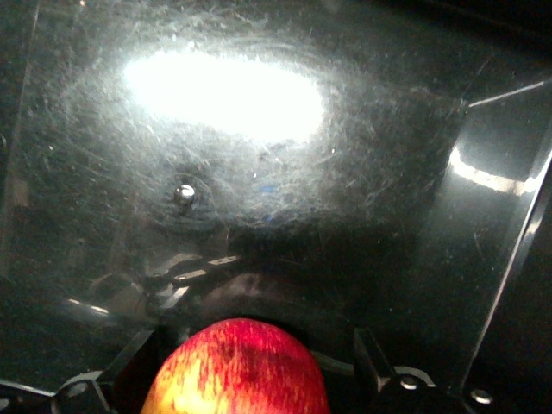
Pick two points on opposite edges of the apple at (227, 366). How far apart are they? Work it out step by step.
True size ≈ 5.6 cm
Endpoints: (161, 366), (317, 366)
Size in pixels = 317 - 161 = 156 px
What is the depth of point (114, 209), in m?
0.146
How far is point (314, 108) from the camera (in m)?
0.142
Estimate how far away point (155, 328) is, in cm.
15.2
